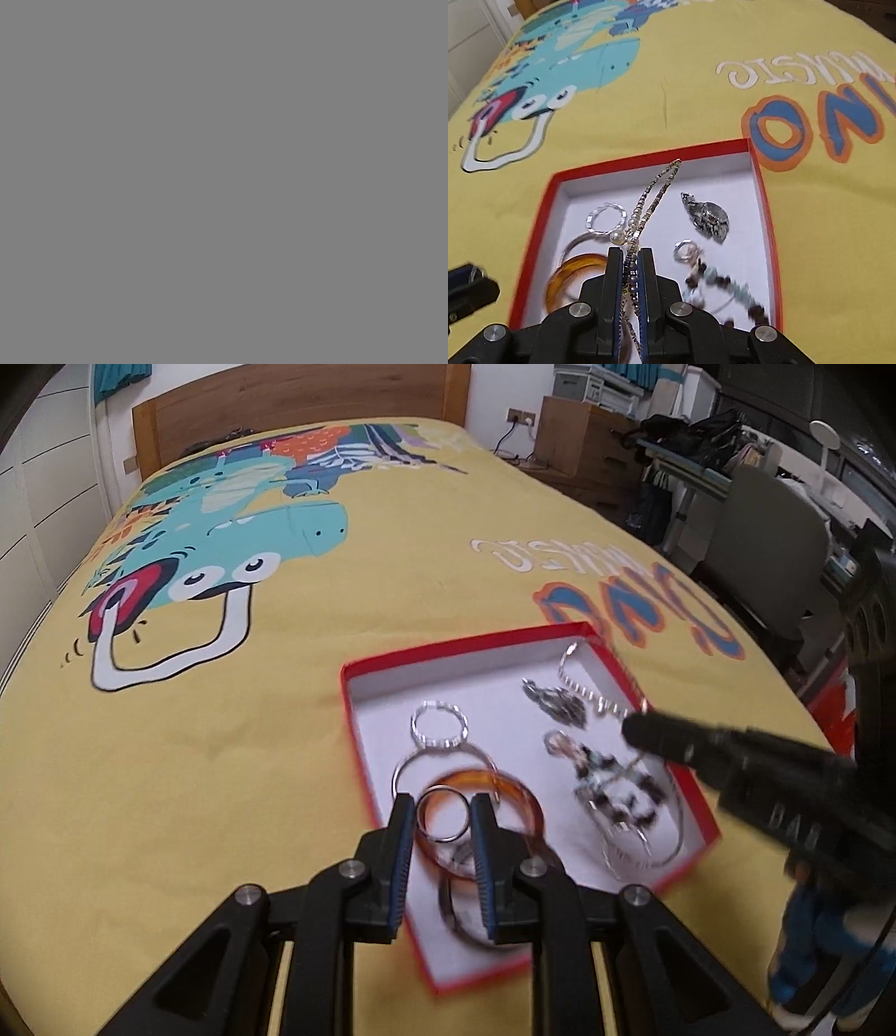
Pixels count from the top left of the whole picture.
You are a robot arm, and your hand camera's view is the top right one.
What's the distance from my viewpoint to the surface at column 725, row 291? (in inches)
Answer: about 7.4 inches
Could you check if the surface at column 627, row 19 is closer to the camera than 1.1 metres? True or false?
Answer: true
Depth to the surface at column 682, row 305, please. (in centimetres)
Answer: about 8.3 centimetres
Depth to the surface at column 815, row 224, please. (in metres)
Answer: about 0.205 metres
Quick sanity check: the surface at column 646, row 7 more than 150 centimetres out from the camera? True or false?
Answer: false
